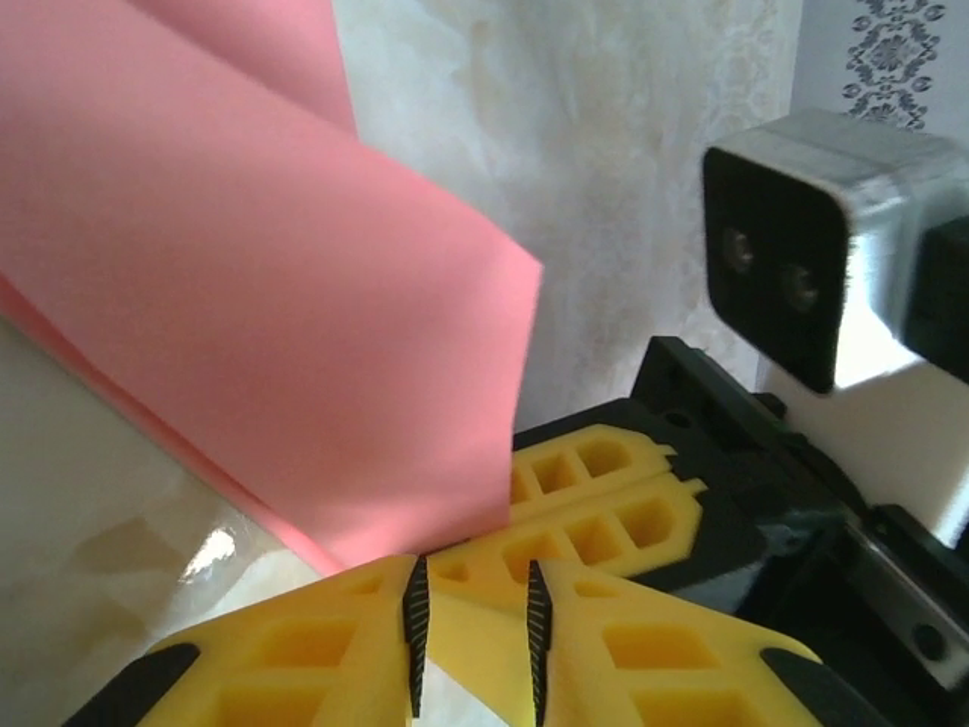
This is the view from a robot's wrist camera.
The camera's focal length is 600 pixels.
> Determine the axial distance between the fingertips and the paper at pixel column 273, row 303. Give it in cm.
Approx. 2.0 cm.
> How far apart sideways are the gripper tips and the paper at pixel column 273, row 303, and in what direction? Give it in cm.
Looks like 3.3 cm left.
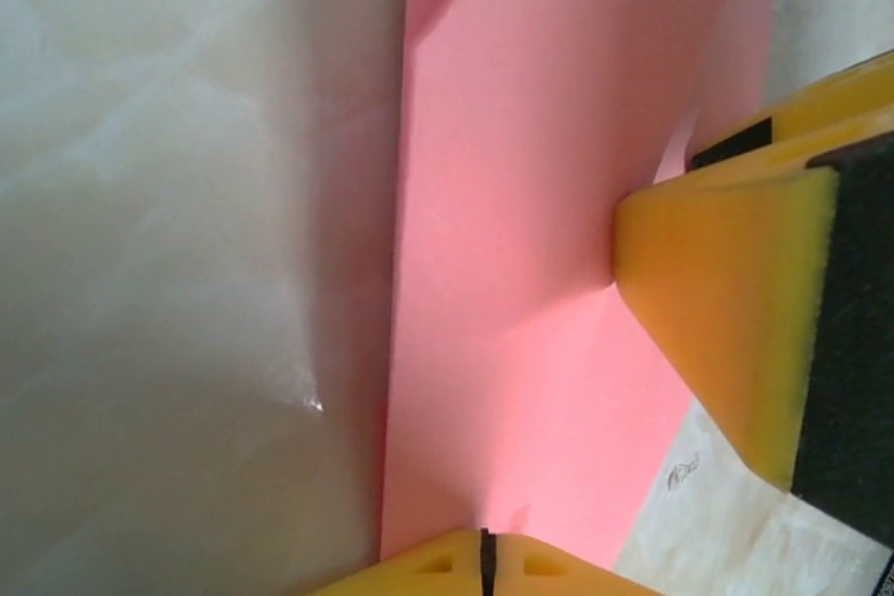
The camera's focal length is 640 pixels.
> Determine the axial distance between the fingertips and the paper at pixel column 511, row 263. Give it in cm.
Approx. 1.4 cm.
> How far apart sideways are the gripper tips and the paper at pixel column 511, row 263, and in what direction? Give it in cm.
Looks like 0.3 cm right.
